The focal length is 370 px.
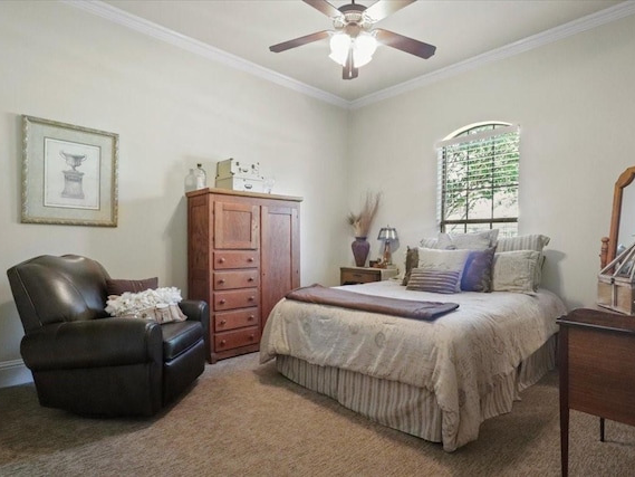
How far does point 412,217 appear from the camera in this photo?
14.8ft

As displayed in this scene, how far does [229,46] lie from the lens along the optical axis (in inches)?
150

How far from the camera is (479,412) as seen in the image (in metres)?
1.91

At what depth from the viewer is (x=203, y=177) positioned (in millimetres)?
3745

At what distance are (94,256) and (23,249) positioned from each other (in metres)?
0.47

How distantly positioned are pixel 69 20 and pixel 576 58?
4390mm

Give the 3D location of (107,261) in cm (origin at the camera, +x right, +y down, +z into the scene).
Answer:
(-183, 20, 324)

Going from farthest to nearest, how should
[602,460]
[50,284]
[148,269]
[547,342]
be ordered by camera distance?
[148,269]
[547,342]
[50,284]
[602,460]

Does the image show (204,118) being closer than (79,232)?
No

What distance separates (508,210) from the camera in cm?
378

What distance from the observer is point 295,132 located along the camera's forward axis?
15.4ft

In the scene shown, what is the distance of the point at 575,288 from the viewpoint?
127 inches

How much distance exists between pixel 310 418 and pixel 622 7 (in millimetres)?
4044

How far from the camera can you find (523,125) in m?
3.61

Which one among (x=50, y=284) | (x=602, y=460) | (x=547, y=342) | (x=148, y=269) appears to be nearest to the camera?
(x=602, y=460)

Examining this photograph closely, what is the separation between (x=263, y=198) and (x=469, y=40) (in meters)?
2.56

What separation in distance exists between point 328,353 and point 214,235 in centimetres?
161

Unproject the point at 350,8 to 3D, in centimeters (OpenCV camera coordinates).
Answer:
(22, -152, 242)

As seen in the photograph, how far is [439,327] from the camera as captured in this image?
77.1 inches

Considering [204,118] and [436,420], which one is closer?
[436,420]

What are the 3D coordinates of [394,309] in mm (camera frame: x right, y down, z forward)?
(466, 430, 2198)

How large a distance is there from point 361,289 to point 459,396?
143cm
